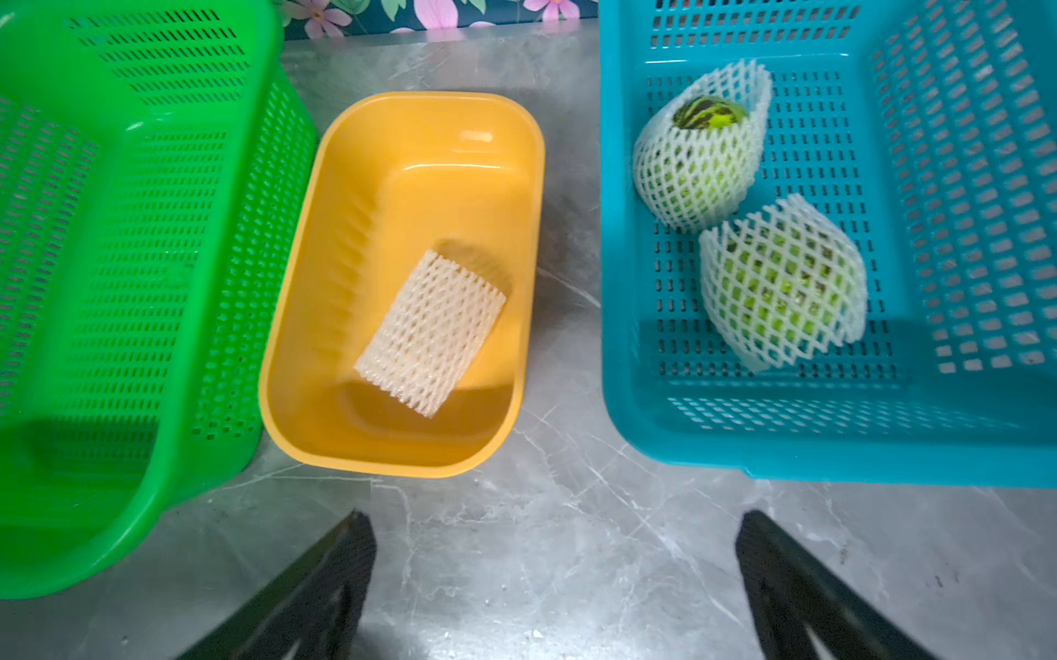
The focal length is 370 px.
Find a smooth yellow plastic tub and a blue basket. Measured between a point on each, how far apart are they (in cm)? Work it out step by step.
Smooth yellow plastic tub: at (427, 172), depth ≈ 32.4 cm
Blue basket: at (911, 136), depth ≈ 27.4 cm
Difference in the image plane ≈ 37.5 cm
Depth difference = 32.4 - 27.4 = 5.0 cm
Total distance = sqrt(difference in the image plane^2 + depth difference^2) = sqrt(37.5^2 + 5.0^2) = 37.8 cm
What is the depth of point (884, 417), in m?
0.203
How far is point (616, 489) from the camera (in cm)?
25.9
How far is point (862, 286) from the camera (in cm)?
20.3
